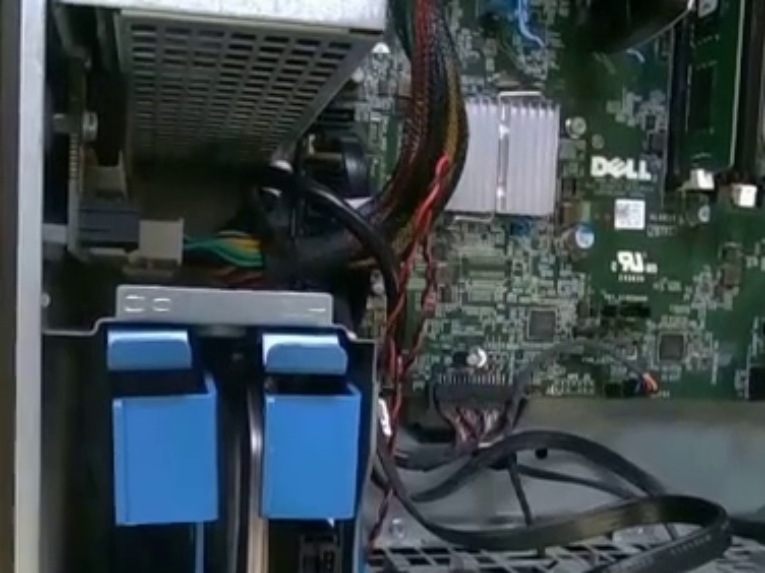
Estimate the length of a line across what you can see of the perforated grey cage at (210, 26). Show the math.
Actual size ≈ 5.2 cm
Edges: (110, 26), (383, 26)
Size in pixels = 383 - 110 = 273 px
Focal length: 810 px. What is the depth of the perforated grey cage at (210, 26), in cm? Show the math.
Distance from the camera = focal length · actual size / size in pixels = 810 · 5.2 / 273 = 15.4 cm
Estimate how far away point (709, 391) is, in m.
0.336
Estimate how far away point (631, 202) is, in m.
0.320
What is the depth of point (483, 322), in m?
0.315
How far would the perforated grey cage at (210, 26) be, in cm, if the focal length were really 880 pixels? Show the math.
Distance from the camera = focal length · actual size / size in pixels = 880 · 5.2 / 273 = 16.8 cm
